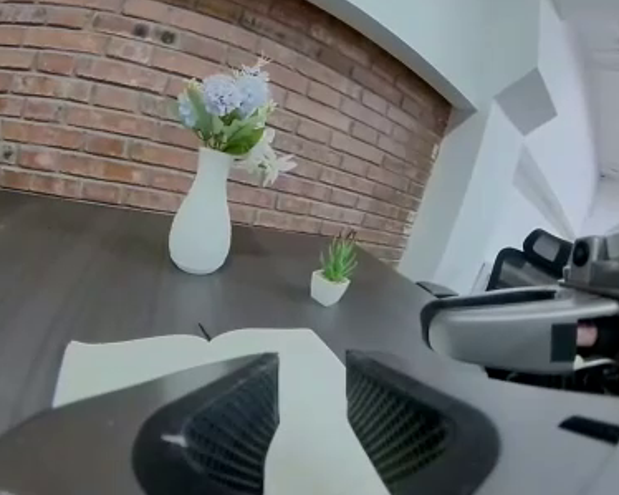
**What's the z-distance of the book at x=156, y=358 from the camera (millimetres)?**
around 217 mm

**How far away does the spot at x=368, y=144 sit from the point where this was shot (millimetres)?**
around 834 mm

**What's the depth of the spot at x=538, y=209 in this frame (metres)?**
around 1.966 m

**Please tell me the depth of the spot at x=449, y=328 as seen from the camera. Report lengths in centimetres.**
around 12.1 cm

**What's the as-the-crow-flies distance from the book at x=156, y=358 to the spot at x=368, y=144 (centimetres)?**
around 85.9 cm

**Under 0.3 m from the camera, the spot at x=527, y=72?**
no

